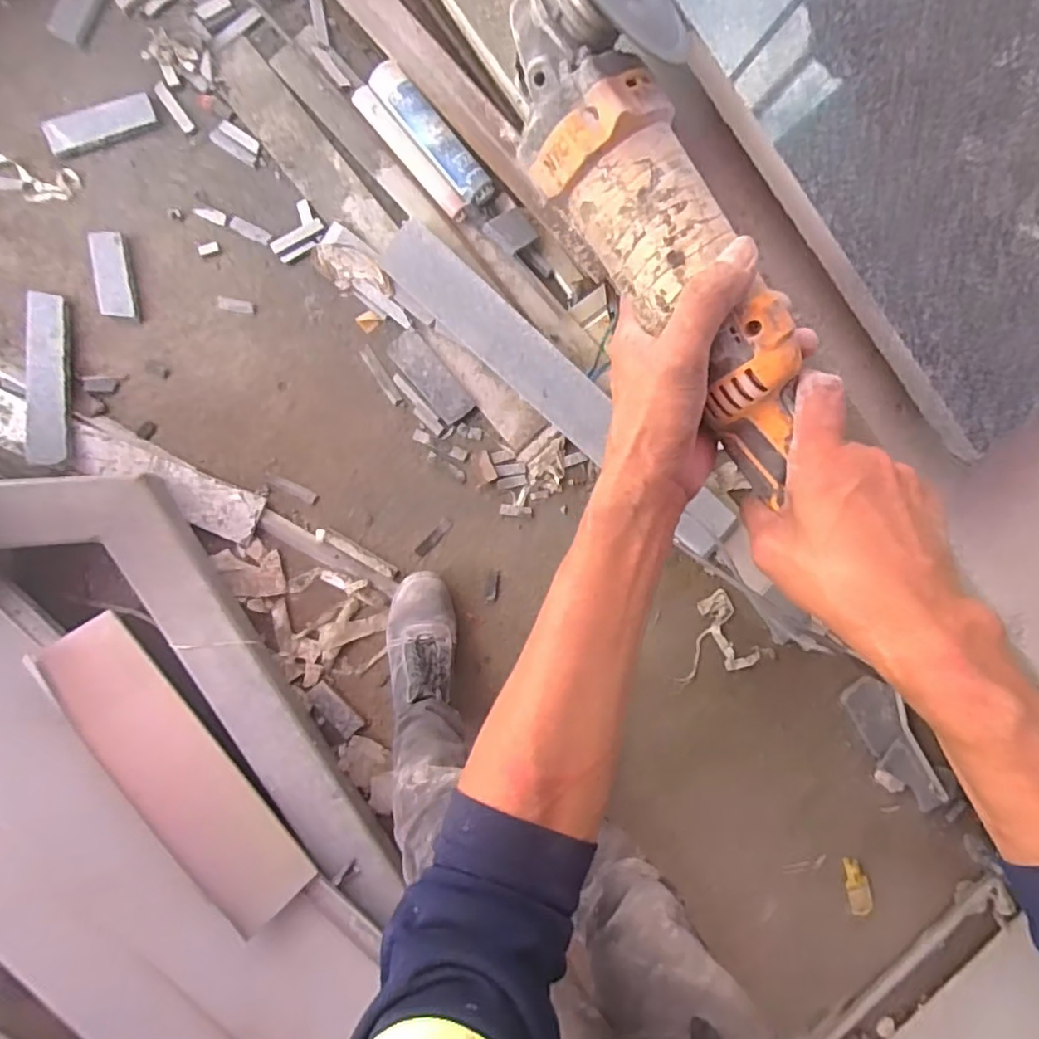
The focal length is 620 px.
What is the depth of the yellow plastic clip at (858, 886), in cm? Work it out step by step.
Endpoints: (851, 857), (864, 917)
Real span ≈ 12.6 cm
Span in the image = √((864 - 851)² + (917 - 857)²) = 61 px
Distance = focal length · real span / span in the image = 620 · 12.6 / 61 = 128.1 cm
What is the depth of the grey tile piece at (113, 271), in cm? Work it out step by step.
Endpoints: (105, 231), (120, 319)
Real span ≈ 14.5 cm
Span in the image = √((120 - 105)² + (319 - 231)²) = 89 px
Distance = focal length · real span / span in the image = 620 · 14.5 / 89 = 101.0 cm
